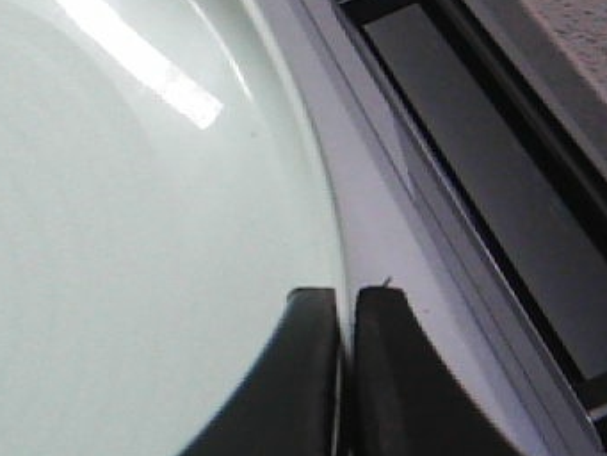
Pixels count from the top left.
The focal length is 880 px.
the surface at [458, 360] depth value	117.9 cm
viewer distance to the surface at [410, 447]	8.0 cm
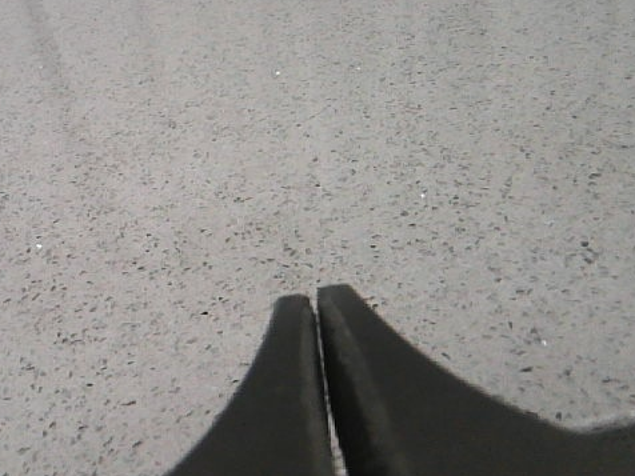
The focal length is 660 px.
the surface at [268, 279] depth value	22.5 cm
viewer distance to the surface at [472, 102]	30.4 cm
